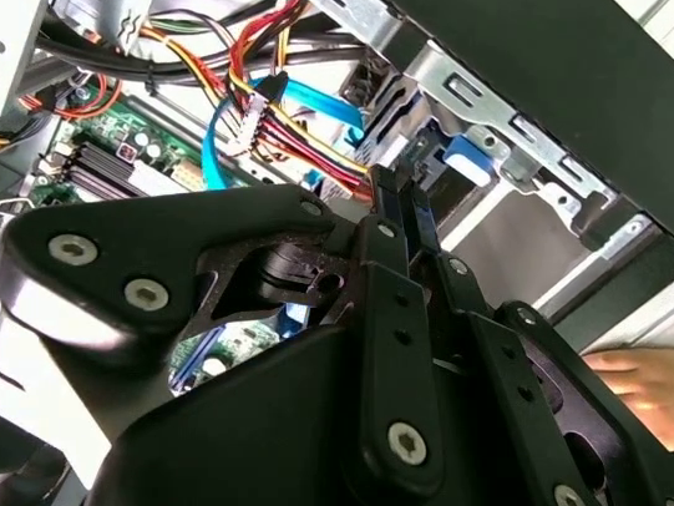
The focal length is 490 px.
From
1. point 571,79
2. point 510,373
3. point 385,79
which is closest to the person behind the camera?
point 510,373

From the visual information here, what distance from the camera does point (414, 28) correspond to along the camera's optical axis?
137 millimetres

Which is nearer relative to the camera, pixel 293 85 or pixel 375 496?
pixel 375 496

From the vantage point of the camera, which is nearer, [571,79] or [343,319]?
[343,319]

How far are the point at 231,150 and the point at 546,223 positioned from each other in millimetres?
200

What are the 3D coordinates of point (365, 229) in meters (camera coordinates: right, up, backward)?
(0.007, 0.006, -0.118)

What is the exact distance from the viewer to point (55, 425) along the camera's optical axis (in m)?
0.074

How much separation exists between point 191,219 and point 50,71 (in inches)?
9.05

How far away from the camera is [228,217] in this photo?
0.097 m

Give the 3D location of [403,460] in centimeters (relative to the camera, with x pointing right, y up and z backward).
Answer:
(0.8, -2.6, -6.3)

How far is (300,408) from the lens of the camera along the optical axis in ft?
0.237

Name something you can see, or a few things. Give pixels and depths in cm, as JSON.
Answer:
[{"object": "blue rail", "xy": [462, 161], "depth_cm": 16.4}]

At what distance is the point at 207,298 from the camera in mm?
97

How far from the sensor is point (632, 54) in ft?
0.438

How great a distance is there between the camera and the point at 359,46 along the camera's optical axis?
0.764 feet

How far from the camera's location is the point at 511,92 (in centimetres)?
14.1

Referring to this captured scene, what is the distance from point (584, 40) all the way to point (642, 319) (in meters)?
0.342

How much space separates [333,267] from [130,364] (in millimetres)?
54
